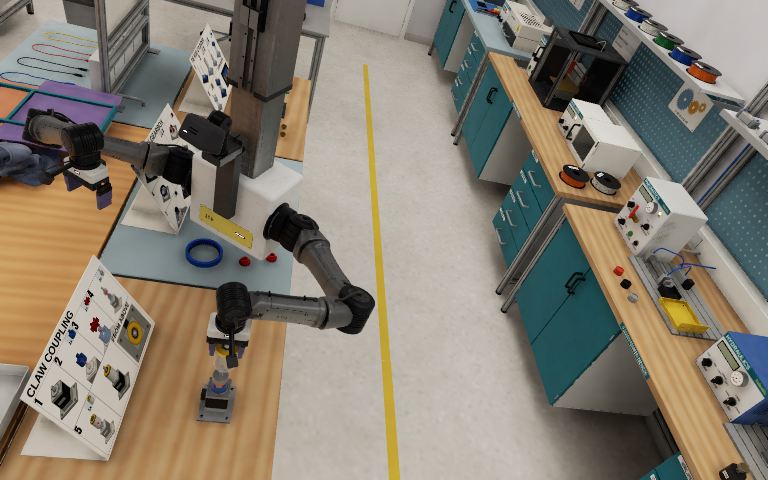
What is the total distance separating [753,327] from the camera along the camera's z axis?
229.1 cm

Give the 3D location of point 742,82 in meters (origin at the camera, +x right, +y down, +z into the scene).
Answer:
(1.830, -0.804, 2.653)

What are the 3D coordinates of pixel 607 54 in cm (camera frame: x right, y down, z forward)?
(145.9, -121.1, 339.4)

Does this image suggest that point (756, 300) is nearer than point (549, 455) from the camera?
Yes

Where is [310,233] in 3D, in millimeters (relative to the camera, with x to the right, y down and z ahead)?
(-220, -19, 1556)

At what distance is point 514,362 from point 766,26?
2128 mm

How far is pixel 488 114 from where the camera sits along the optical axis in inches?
155.26

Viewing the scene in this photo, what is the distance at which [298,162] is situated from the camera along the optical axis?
7.812ft

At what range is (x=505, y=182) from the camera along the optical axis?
400.0 cm

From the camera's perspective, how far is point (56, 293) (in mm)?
1555

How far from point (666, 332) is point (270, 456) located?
5.468ft

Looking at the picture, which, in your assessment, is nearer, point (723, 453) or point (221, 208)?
point (221, 208)

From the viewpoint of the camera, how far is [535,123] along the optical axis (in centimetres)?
331.6

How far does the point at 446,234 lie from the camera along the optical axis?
362.7 centimetres

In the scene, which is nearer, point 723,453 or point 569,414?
point 723,453

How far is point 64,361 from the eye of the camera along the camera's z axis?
119.4 cm

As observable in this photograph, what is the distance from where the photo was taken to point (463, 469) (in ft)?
7.813

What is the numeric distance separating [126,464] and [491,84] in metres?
3.536

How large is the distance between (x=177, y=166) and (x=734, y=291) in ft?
8.041

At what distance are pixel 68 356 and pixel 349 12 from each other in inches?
217.11

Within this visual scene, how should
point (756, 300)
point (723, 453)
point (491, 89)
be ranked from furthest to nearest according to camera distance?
point (491, 89) > point (756, 300) > point (723, 453)

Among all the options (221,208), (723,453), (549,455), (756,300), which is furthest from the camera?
(549,455)

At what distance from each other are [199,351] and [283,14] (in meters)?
0.973
